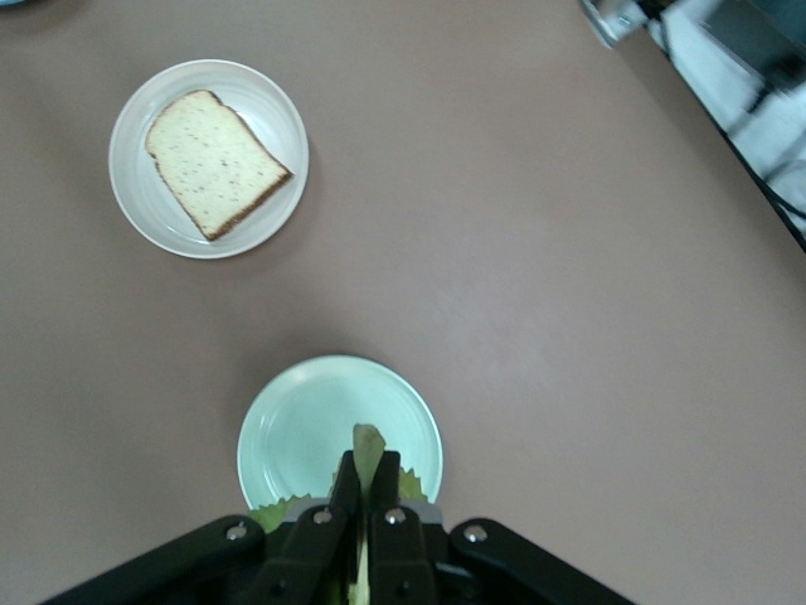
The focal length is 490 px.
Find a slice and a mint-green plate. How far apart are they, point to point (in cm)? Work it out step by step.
Slice: at (214, 158), depth ~ 48.7 cm
Mint-green plate: at (314, 429), depth ~ 48.4 cm
Offset in the image plane ~ 28.9 cm
Depth offset = 48.7 - 48.4 = 0.3 cm
Straight-line distance = sqrt(offset in the image plane**2 + depth offset**2) = sqrt(28.9**2 + 0.3**2) = 28.9 cm
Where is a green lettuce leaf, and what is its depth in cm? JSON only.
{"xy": [367, 439], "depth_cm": 15.8}
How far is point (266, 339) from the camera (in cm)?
49.8
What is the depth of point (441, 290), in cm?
49.7
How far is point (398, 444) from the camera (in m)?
0.482
